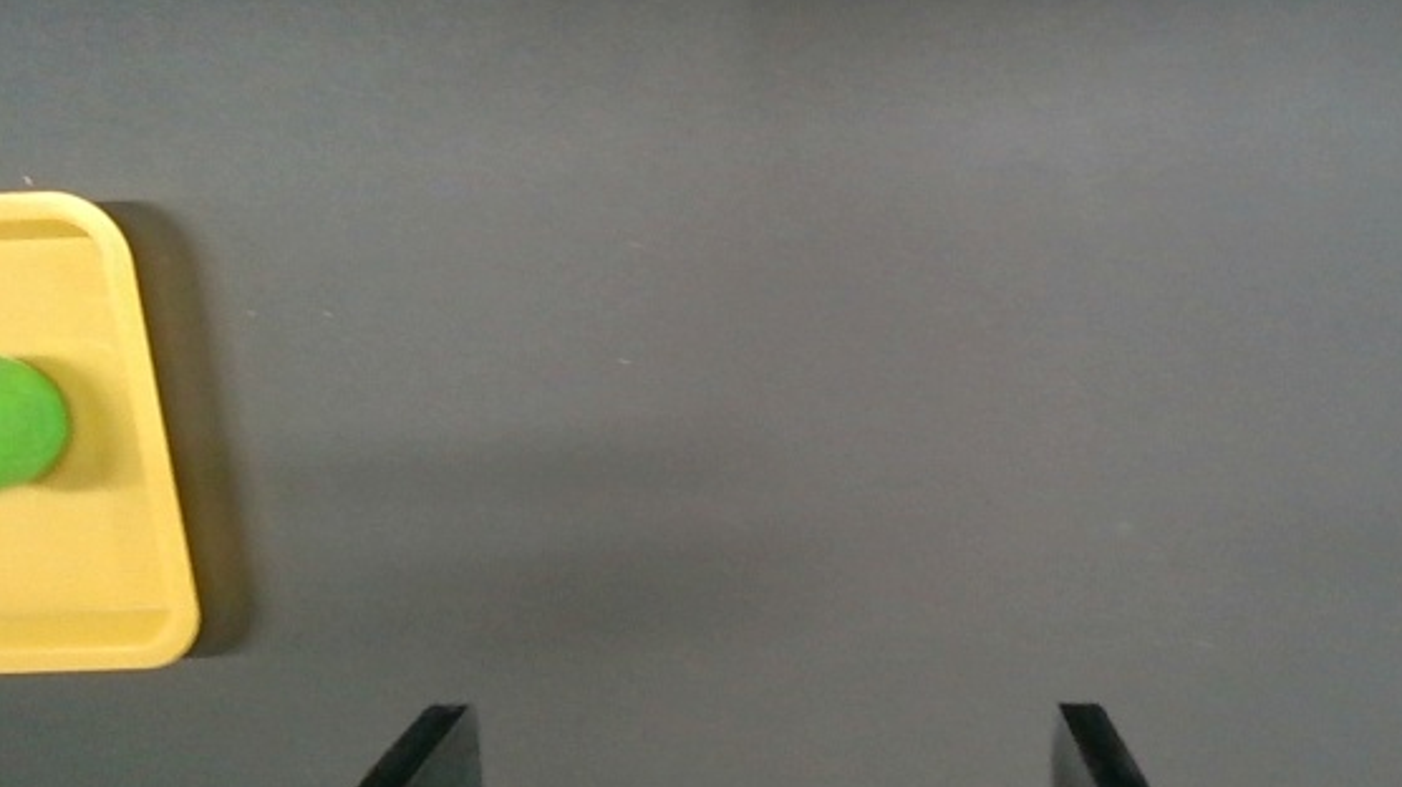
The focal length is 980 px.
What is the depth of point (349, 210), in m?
0.525
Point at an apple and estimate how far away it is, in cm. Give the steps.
Location: (23, 422)
Edges: (35, 369), (35, 480)
Apparent size = 480 - 369 = 111 px
Actual size: about 6.1 cm
Depth = focal length * actual size / apparent size = 980 * 6.1 / 111 = 53.9 cm
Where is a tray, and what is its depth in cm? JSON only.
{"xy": [129, 556], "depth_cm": 56.4}
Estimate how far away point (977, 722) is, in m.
0.574
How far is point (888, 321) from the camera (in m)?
0.530
